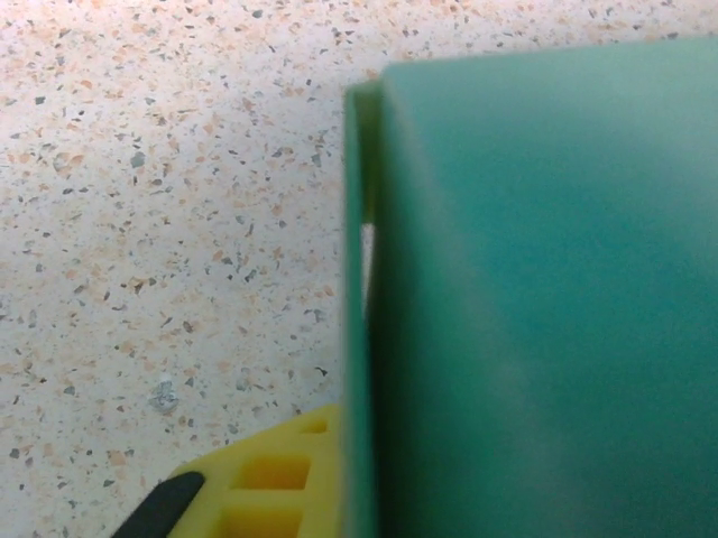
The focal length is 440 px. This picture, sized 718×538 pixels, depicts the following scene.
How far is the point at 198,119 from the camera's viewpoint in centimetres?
13.5

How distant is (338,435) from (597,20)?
6.14 inches

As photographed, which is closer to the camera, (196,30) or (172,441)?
(172,441)

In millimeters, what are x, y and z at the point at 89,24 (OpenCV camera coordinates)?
(-89, -81, 143)

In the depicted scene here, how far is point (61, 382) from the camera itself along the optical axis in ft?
0.385

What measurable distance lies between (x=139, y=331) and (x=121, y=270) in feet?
0.061

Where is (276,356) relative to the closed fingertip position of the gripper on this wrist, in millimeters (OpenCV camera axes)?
(-24, -10, 26)

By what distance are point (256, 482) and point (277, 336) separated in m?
0.052

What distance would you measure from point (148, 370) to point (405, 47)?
126mm

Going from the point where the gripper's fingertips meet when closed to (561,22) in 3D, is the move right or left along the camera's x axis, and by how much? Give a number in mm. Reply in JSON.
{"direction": "right", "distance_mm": 66}

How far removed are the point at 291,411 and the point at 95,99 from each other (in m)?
0.114

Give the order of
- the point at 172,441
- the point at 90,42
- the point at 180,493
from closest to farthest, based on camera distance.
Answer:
the point at 180,493 < the point at 172,441 < the point at 90,42

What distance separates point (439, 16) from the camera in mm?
145

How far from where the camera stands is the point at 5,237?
12.6cm

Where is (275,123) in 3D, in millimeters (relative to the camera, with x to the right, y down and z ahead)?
(-26, -45, 135)

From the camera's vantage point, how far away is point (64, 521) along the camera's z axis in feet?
0.361

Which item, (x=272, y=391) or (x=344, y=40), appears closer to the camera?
(x=272, y=391)

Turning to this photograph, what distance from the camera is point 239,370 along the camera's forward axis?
11.9cm

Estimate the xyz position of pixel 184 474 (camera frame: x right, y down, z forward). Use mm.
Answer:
(-25, 30, 63)

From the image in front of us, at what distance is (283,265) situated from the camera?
125 mm

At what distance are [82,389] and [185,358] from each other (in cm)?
2.9

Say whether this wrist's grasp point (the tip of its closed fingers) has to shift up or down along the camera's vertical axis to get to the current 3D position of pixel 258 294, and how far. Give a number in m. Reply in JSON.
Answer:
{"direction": "up", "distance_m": 0.027}

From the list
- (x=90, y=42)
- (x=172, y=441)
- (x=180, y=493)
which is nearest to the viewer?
(x=180, y=493)

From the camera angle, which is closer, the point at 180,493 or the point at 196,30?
the point at 180,493

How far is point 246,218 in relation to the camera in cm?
12.8

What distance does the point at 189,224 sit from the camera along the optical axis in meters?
0.128

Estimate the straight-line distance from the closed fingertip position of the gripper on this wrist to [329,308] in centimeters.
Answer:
3.9
